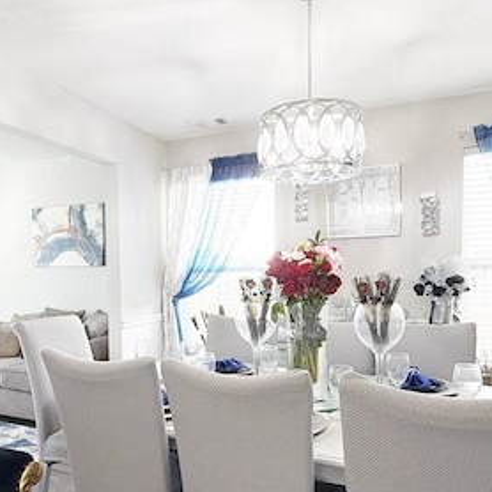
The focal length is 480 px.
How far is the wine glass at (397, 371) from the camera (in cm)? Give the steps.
Edge pixels: (397, 351), (397, 387)
True size ≈ 14.2 cm
Size in pixels = 387 - 351 = 36 px
Distance = focal length * true size / size in pixels = 480 * 14.2 / 36 = 189.3 cm
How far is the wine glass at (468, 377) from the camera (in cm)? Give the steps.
Edge pixels: (467, 362), (467, 397)
True size ≈ 13.1 cm
Size in pixels = 397 - 362 = 35 px
Distance = focal length * true size / size in pixels = 480 * 13.1 / 35 = 179.7 cm
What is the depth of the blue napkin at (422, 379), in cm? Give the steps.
Edge pixels: (407, 370), (443, 388)
True size ≈ 15.3 cm
Size in pixels = sqrt((443 - 407)^2 + (388 - 370)^2) = 40 px
Distance = focal length * true size / size in pixels = 480 * 15.3 / 40 = 183.6 cm
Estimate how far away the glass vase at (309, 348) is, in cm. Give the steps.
Edge pixels: (312, 301), (316, 396)
True size ≈ 39.8 cm
Size in pixels = sqrt((316 - 312)^2 + (396 - 301)^2) = 95 px
Distance = focal length * true size / size in pixels = 480 * 39.8 / 95 = 201.1 cm
